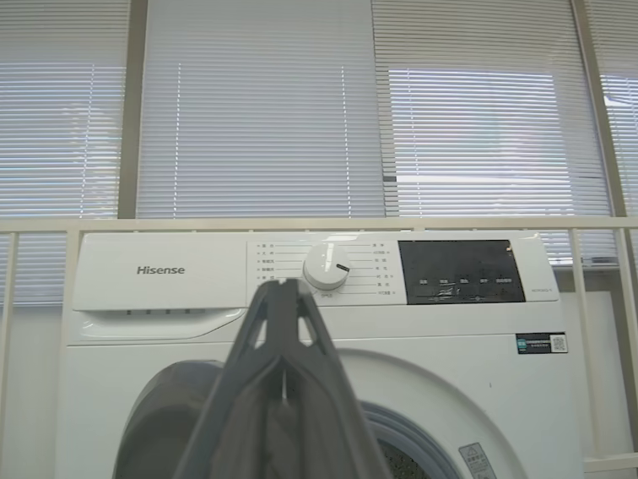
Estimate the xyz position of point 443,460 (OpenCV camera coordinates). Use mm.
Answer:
(137, 246, 480)

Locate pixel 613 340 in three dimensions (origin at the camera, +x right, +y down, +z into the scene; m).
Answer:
(0.949, 0.327, 1.392)

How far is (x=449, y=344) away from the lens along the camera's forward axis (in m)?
0.49

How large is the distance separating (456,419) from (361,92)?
3.748 ft

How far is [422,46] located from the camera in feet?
4.74

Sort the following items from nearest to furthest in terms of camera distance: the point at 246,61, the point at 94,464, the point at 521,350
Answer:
the point at 94,464 < the point at 521,350 < the point at 246,61

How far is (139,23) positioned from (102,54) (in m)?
0.17

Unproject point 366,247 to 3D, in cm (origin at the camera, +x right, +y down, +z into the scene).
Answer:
(5.8, 1.0, 51.9)

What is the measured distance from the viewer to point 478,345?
49.9cm

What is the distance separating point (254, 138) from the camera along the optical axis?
1314 mm

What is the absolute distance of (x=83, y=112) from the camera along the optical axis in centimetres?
124.1

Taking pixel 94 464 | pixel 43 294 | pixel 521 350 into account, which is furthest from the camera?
pixel 43 294

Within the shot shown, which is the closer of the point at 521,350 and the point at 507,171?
the point at 521,350

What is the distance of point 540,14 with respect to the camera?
4.984 ft

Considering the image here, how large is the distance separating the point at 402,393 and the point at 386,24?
1342 mm

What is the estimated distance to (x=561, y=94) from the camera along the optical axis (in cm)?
146.9

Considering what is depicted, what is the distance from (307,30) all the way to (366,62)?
23.1 cm

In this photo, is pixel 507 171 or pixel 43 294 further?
pixel 507 171

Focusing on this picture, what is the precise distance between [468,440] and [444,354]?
9.8 cm

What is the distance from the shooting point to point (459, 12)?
4.865 ft

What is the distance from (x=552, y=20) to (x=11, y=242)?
194.8 centimetres

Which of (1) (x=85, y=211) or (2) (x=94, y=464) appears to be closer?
(2) (x=94, y=464)

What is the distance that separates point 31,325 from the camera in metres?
1.10
